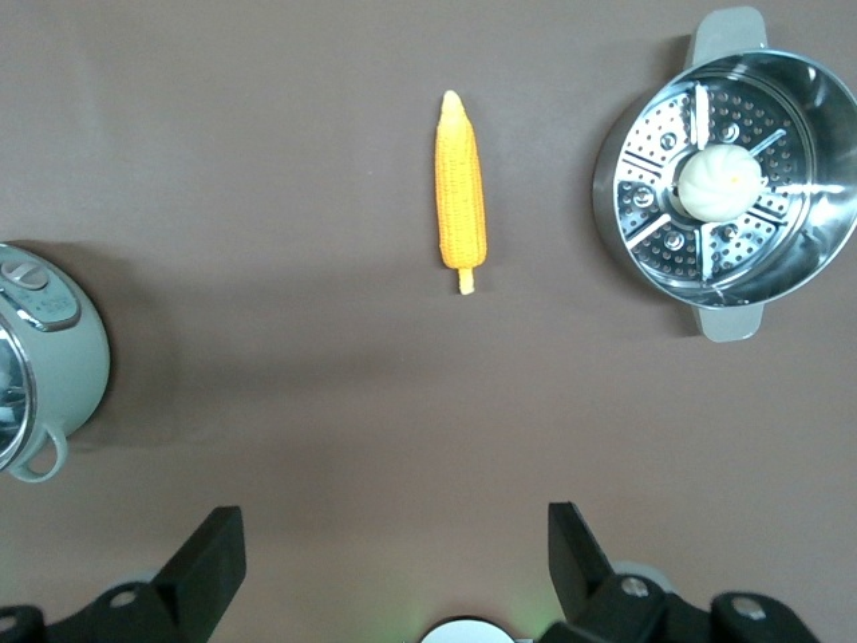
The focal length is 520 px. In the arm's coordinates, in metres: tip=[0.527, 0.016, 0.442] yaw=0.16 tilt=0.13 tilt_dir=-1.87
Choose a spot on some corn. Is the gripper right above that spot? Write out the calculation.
Corn: pixel (457, 173)
Spot straight below the gripper: (439, 287)
Offset right in the image ~ 0.020 m
Offset up in the image ~ 0.124 m
Image right, in the arm's axes = (cos(yaw), sin(yaw)) = (cos(0.16), sin(0.16)) = (0.987, 0.159)
Image up, in the arm's axes = (-sin(yaw), cos(yaw)) = (-0.159, 0.987)
Move = offset right * image right + offset up * image up = 0.020 * (0.987, 0.159) + 0.124 * (-0.159, 0.987) = (0.000, 0.126) m
New position = tip + move = (0.527, 0.016) + (0.000, 0.126) = (0.527, 0.142) m
Distance to move = sqrt(0.000**2 + 0.126**2) = 0.126 m
Lined up (within 0.02 m)? 0.126 >= 0.02, so no
